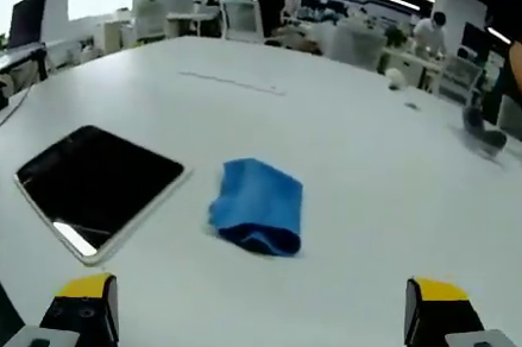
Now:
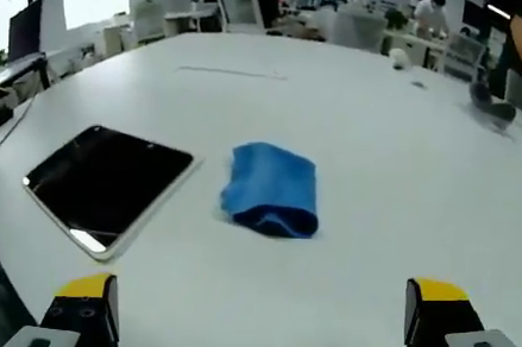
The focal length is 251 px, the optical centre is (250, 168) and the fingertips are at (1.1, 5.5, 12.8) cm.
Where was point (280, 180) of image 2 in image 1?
[267, 199]
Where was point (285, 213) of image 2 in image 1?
[270, 232]
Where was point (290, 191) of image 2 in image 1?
[277, 211]
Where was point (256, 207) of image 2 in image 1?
[242, 224]
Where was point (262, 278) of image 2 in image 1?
[246, 293]
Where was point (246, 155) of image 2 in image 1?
[236, 170]
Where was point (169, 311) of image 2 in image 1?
[158, 318]
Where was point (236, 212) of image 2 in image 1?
[222, 227]
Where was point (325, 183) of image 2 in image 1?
[311, 201]
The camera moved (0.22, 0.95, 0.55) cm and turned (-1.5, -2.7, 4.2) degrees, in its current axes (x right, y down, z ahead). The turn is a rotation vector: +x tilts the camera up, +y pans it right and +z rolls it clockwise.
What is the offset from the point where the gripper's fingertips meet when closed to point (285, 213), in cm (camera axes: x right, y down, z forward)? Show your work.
Match in image 1: (270, 232)
Lens distortion: small
Without the rotation = (270, 232) rotated by (1.5, 2.7, -4.2) degrees = (286, 223)
Disparity in y = 223 - 213 = 10 px
Pixels from centre = 223 - 168 = 55 px
Depth = (focal length · move down - pixels from centre · move ahead) / disparity = (251 · 0.95 - 55 · 0.55) / 10 = (238.45 - 30.25) / 10 = 208.2 / 10 = 20.8 cm
Right of the camera = (x - centre x) · depth / focal length = (285 - 250) · 20.8 / 251 = 2.9 cm
Down from the camera = (y - centre y) · depth / focal length = (213 - 168) · 20.8 / 251 = 3.7 cm
From the fingertips = (right, down, depth) - fingertips = (2.9, 3.7, 20.8) - (1.1, 5.5, 12.8) = (1.8, -1.8, 8.0) cm
Between the fingers? no
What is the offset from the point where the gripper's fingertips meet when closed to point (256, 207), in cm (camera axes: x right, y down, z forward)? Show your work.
Match in image 1: (242, 224)
Lens distortion: small
Without the rotation = (242, 224) rotated by (1.5, 2.7, -4.2) degrees = (258, 217)
Disparity in y = 217 - 207 = 10 px
Pixels from centre = 217 - 168 = 49 px
Depth = (focal length · move down - pixels from centre · move ahead) / disparity = (251 · 0.95 - 49 · 0.55) / 10 = (238.45 - 26.95) / 10 = 211.5 / 10 = 21.1 cm
Right of the camera = (x - centre x) · depth / focal length = (256 - 250) · 21.1 / 251 = 0.5 cm
Down from the camera = (y - centre y) · depth / focal length = (207 - 168) · 21.1 / 251 = 3.3 cm
From the fingertips = (right, down, depth) - fingertips = (0.5, 3.3, 21.1) - (1.1, 5.5, 12.8) = (-0.6, -2.2, 8.3) cm
Between the fingers? no
